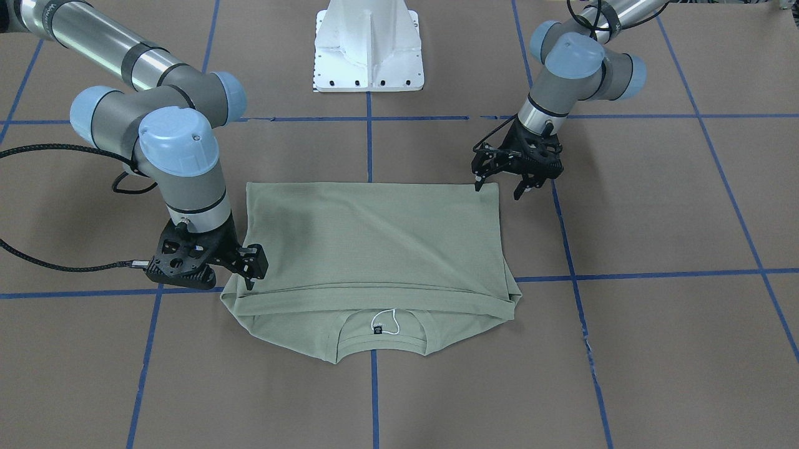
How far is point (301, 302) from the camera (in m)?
0.802
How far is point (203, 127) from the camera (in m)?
0.484
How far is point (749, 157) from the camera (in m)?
1.010
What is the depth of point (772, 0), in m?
1.207
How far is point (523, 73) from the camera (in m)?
1.077
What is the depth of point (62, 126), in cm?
95.7
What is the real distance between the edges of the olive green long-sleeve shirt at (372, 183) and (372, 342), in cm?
32.7
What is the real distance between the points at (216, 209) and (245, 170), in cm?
39.8
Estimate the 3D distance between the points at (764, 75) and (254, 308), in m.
1.376
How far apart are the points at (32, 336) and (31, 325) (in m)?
0.021
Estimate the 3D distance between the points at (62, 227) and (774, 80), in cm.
170.7
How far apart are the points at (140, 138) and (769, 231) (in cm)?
116.7
